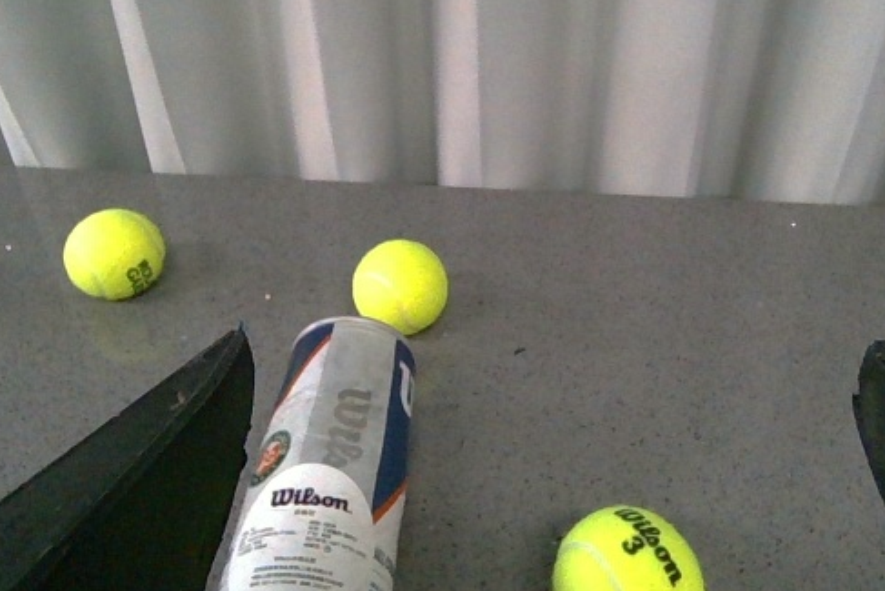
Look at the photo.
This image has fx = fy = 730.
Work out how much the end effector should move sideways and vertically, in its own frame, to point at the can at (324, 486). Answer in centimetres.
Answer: Left 7.9 cm / down 20.3 cm
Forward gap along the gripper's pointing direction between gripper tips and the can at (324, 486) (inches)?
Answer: 5.4 in
